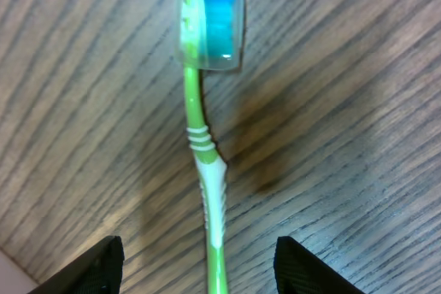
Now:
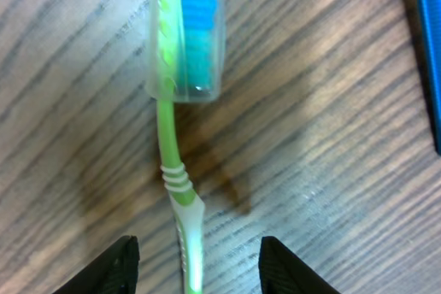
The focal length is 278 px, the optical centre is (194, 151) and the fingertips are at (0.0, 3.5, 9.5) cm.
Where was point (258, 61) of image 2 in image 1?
[305, 32]
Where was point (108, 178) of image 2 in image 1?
[168, 148]
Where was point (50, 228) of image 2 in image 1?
[120, 193]
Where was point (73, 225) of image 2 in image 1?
[139, 191]
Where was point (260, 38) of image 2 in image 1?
[305, 10]
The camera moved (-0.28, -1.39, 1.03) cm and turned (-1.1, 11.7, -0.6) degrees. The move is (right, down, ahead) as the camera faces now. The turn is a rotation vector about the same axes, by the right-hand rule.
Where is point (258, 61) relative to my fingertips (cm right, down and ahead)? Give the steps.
Match in image 1: (305, 32)
Lens distortion: small
With the camera's turn undone = (305, 32) rotated by (1.1, -11.7, 0.6) degrees = (245, 34)
Parallax in y = 34 - 61 = -27 px
Pixels from centre = 34 - 151 = -117 px
Depth = (focal length * move down - pixels from centre * move ahead) / parallax = (278 * (-1.39) - (-117) * 1.03) / (-27) = (-386.42 - (-120.51)) / (-27) = -265.91 / (-27) = 9.8 cm
Right of the camera = (x - centre x) * depth / focal length = (258 - 194) * 9.8 / 278 = 2.3 cm
Down from the camera = (y - centre y) * depth / focal length = (61 - 151) * 9.8 / 278 = -3.2 cm
Offset = (right, down, depth) - fingertips = (2.3, -3.2, 9.8) - (0.0, 3.5, 9.5) = (2.3, -6.7, 0.3) cm
Between the fingers? no
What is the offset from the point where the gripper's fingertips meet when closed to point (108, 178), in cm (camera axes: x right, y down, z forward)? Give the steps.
Match in image 1: (168, 148)
Lens distortion: small
With the camera's turn undone = (168, 148) rotated by (1.1, -11.7, 0.6) degrees = (109, 142)
Parallax in y = 142 - 178 = -36 px
Pixels from centre = 142 - 151 = -9 px
Depth = (focal length * move down - pixels from centre * move ahead) / parallax = (278 * (-1.39) - (-9) * 1.03) / (-36) = (-386.42 - (-9.27)) / (-36) = -377.15 / (-36) = 10.5 cm
Right of the camera = (x - centre x) * depth / focal length = (108 - 194) * 10.5 / 278 = -3.2 cm
Down from the camera = (y - centre y) * depth / focal length = (178 - 151) * 10.5 / 278 = 1.0 cm
Offset = (right, down, depth) - fingertips = (-3.2, 1.0, 10.5) - (0.0, 3.5, 9.5) = (-3.2, -2.5, 1.0) cm
Between the fingers? no
